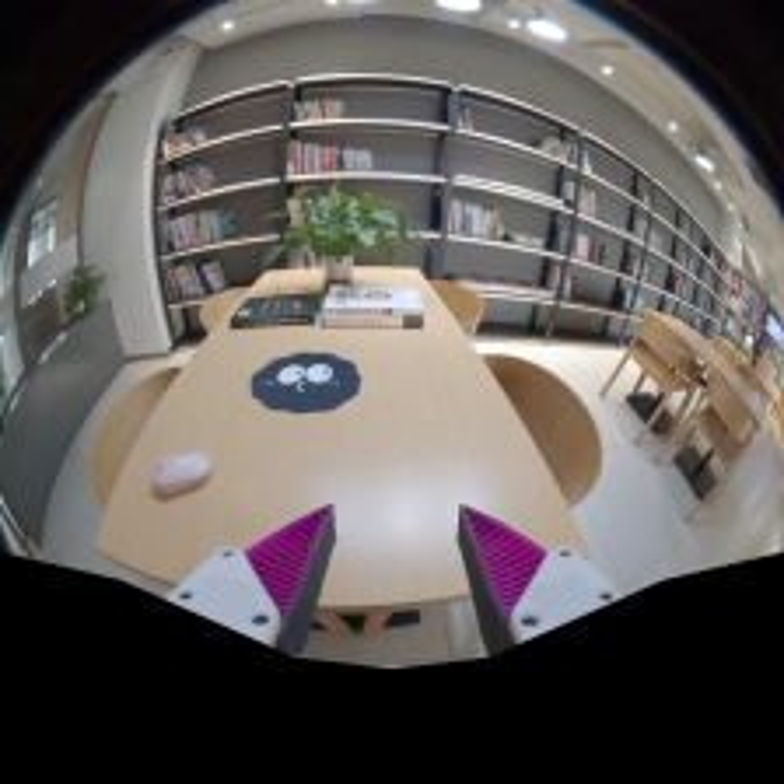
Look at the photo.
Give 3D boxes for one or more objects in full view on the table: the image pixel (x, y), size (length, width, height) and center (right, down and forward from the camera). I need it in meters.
1. pink computer mouse: [176, 470], [0.104, 0.042, 0.036], [-0.303, 0.119, 0.353] m

